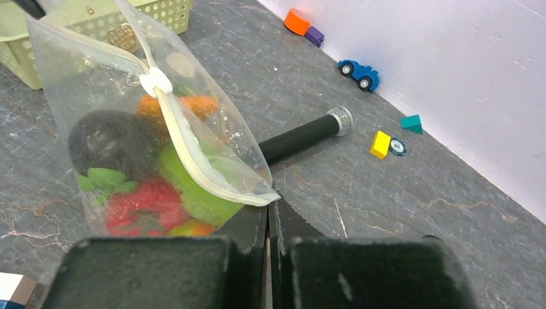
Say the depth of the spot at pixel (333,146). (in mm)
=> 462 millimetres
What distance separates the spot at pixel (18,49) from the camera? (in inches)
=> 12.1 inches
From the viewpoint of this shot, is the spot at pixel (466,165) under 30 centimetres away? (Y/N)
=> N
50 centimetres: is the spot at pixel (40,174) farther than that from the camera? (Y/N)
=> N
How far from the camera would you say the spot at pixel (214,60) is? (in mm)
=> 494 millimetres
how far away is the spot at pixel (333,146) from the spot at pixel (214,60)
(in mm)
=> 259 millimetres
